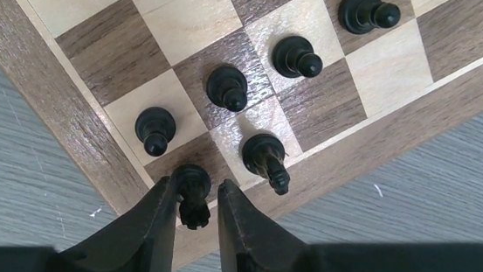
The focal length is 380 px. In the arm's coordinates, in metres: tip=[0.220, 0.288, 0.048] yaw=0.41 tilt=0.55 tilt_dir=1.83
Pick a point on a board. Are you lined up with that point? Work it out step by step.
Board: pixel (118, 9)
Spot straight below the gripper: (194, 187)
Offset right in the image ≈ -0.026 m
Offset up in the image ≈ 0.067 m
Image right, in the arm's axes = (cos(yaw), sin(yaw)) = (cos(0.41), sin(0.41)) = (0.917, 0.399)
Image up, in the arm's axes = (-sin(yaw), cos(yaw)) = (-0.399, 0.917)
Move = offset right * image right + offset up * image up = -0.026 * (0.917, 0.399) + 0.067 * (-0.399, 0.917) = (-0.051, 0.051) m
New position = tip + move = (0.220, 0.288) + (-0.051, 0.051) = (0.169, 0.339) m
Distance to move = sqrt((-0.051)^2 + 0.051^2) = 0.072 m
Lined up (within 0.02 m)? 0.072 >= 0.02, so no
